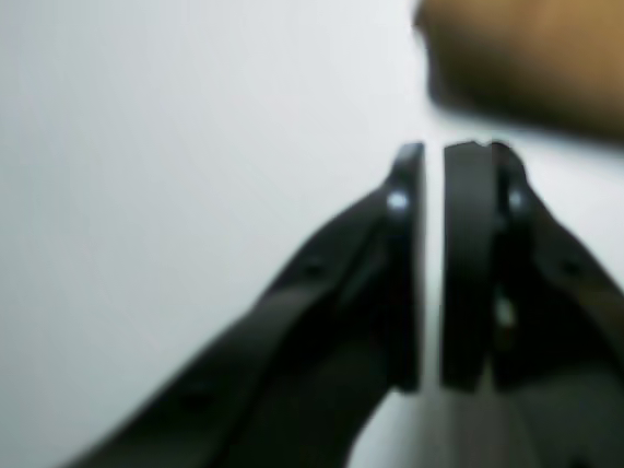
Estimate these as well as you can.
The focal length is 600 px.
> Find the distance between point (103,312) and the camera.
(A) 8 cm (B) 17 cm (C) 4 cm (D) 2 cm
B
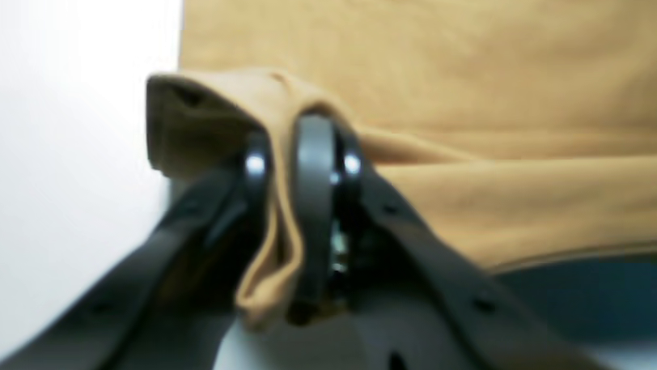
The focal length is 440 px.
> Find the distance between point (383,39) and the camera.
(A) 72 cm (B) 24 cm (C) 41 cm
B
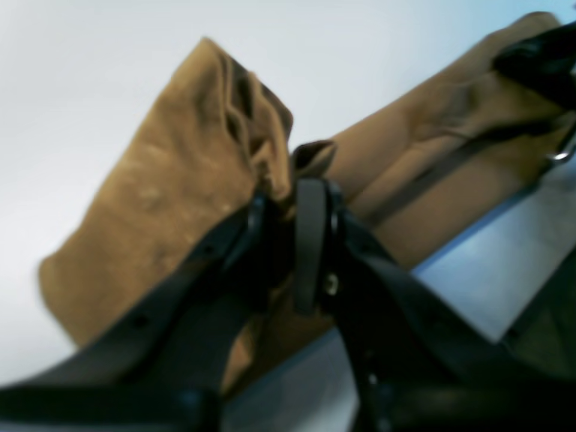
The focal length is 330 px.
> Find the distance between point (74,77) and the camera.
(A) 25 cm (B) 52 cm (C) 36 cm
A
